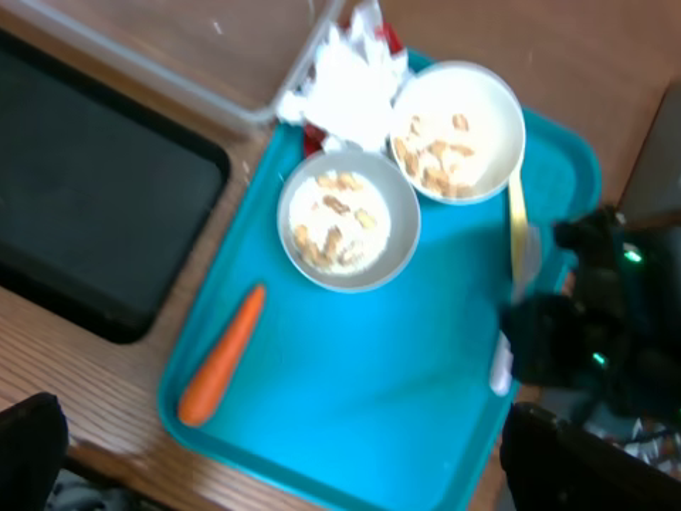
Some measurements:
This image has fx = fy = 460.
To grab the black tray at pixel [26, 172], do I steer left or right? left
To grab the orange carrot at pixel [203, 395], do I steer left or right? left
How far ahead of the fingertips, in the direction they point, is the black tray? 33.1 cm
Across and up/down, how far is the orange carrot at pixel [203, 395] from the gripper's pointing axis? 7.0 cm to the left, 20.8 cm down
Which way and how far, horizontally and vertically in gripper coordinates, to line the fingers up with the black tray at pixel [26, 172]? 23.2 cm to the left, 4.1 cm down
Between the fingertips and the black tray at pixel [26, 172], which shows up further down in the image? the fingertips
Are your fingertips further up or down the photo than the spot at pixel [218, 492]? up
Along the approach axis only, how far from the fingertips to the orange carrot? 23.2 cm
